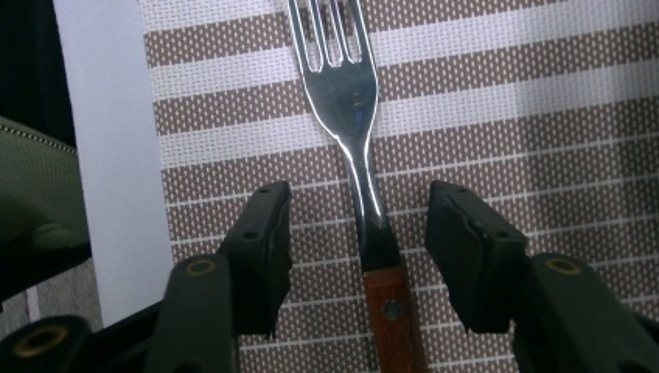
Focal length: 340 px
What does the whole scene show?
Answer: A metal fork with a reddish-brown wooden handle lies on a woven mat with brown and white stripes. Black gripper fingers reach in from the bottom of the view, on either side of the fork. A plain pale strip runs along the left side of the mat, with a dark green item with a zipper-like edge beyond it.
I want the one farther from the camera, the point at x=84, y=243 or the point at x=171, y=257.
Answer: The point at x=84, y=243.
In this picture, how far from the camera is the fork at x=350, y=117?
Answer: Roughly 10.8 cm.
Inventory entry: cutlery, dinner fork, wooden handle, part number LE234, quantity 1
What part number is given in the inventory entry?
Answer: The part number is LE234.
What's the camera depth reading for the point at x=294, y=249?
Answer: Roughly 11.4 cm.
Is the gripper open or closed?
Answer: It is open.
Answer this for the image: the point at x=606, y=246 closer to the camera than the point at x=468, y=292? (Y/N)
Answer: N.
